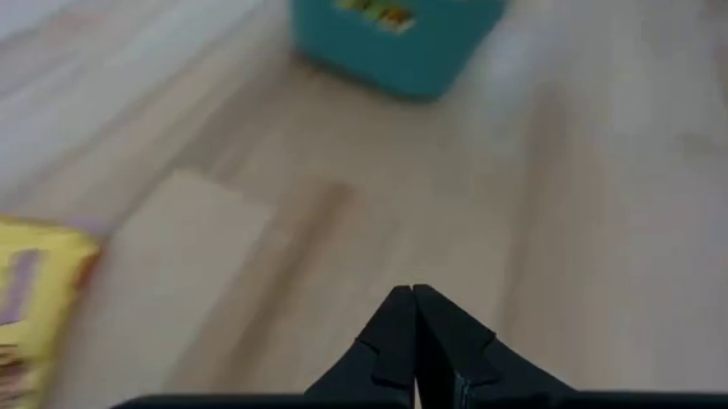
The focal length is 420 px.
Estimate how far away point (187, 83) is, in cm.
18.1
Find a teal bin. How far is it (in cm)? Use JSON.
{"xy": [404, 42], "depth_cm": 17.6}
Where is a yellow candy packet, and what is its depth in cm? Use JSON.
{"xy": [26, 260], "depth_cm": 12.1}
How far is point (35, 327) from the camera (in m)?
0.112
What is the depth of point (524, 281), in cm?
16.6
